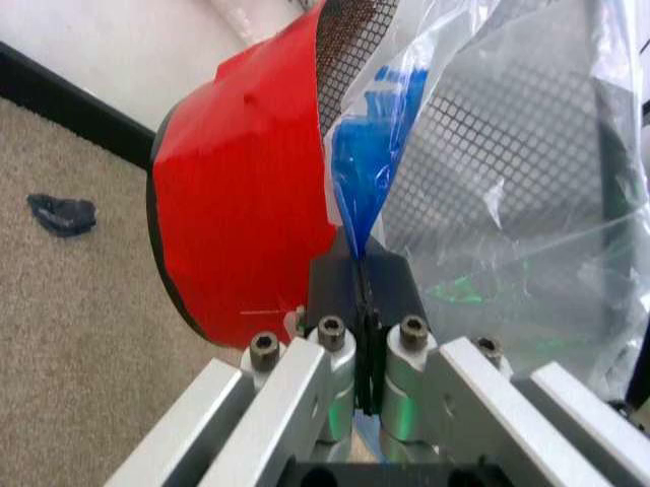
Length of the straight line joining the bag seen at <370, 172> and the spot at <391, 105>? Reply in plain English.
Roughly 1.8 cm in a straight line.

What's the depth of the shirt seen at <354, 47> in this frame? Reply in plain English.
I don't see any shirt in this image.

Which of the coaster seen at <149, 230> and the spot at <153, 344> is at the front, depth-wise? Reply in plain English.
This image doesn't seem to have a coaster in it.

